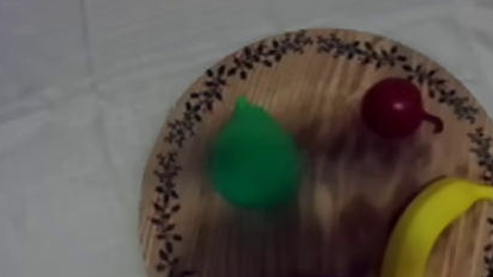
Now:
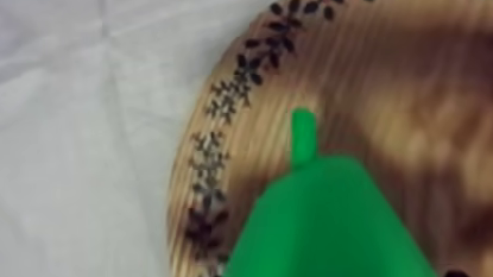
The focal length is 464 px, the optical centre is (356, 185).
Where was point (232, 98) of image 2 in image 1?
[182, 130]
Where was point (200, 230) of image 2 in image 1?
[160, 218]
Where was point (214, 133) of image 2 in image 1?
[171, 153]
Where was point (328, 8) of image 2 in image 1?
[242, 72]
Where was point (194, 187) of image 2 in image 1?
[157, 189]
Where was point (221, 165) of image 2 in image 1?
[176, 174]
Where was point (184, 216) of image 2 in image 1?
[150, 209]
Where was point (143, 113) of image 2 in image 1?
[121, 142]
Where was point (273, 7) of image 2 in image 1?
[208, 72]
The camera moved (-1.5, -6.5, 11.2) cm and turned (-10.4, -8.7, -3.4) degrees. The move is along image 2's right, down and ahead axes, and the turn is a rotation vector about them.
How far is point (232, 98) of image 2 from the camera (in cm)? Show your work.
Same point in image 1: (182, 130)
Lens distortion: too large to triangulate
Depth ≈ 22.2 cm
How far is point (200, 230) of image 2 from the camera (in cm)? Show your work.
Same point in image 1: (160, 218)
Lens distortion: too large to triangulate
Depth ≈ 22.4 cm
